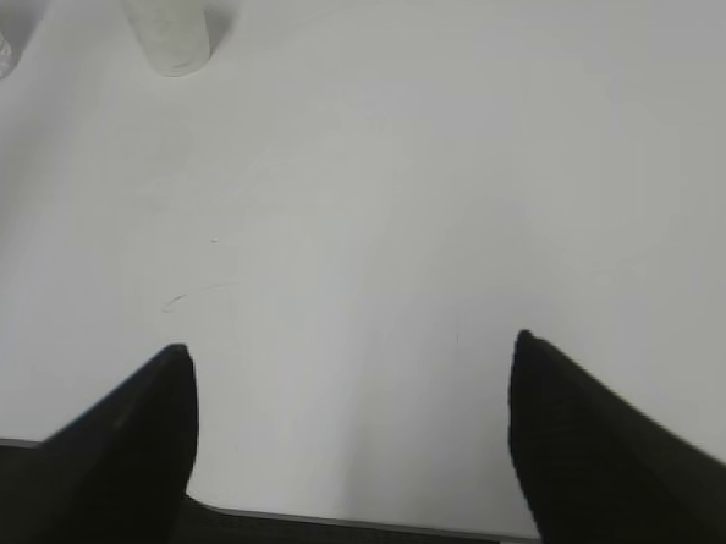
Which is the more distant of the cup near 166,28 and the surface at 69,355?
cup near 166,28

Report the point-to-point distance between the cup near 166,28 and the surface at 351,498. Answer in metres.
0.352

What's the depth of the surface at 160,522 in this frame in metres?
0.102

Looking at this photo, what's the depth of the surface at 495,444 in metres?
0.323

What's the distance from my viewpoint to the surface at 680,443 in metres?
0.084

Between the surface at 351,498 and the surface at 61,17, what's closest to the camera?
surface at 351,498

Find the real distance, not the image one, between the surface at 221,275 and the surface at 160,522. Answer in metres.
0.292

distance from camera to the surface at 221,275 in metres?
0.386

